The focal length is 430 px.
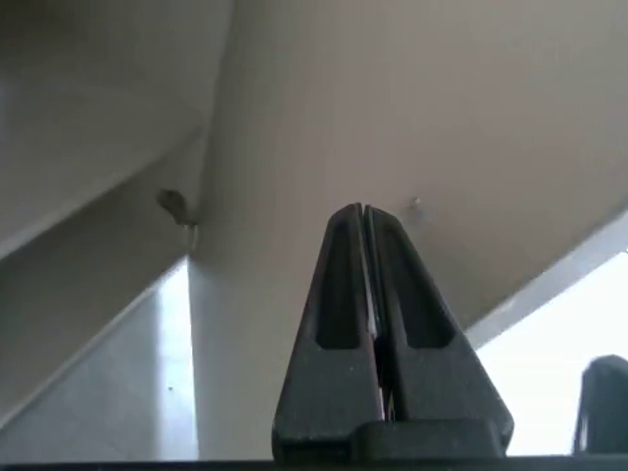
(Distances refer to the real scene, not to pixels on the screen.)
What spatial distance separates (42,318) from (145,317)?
166 mm

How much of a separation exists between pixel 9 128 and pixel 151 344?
0.430 m

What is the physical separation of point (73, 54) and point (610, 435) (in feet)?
2.298

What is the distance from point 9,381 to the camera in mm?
588

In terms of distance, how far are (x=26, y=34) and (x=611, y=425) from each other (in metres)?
0.747

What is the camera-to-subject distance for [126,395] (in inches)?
26.96

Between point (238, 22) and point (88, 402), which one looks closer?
point (238, 22)

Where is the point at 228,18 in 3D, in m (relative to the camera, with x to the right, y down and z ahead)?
(-0.090, -0.229, 0.458)

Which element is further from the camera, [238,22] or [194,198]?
[194,198]

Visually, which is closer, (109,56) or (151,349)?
(109,56)

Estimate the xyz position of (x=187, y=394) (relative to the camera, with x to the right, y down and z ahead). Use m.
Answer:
(-0.212, 0.269, 0.725)

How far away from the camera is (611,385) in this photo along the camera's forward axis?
393 millimetres

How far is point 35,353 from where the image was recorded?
0.619 m

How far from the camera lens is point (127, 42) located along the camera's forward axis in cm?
52.1

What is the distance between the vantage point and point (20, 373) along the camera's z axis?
59.9 centimetres

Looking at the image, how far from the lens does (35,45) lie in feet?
1.689

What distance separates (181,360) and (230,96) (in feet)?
1.577

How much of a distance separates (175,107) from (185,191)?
0.159 metres

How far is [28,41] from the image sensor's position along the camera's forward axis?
0.513 metres

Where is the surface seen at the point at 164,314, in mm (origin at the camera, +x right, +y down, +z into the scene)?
(-271, 144, 785)

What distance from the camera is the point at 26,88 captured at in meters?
0.475
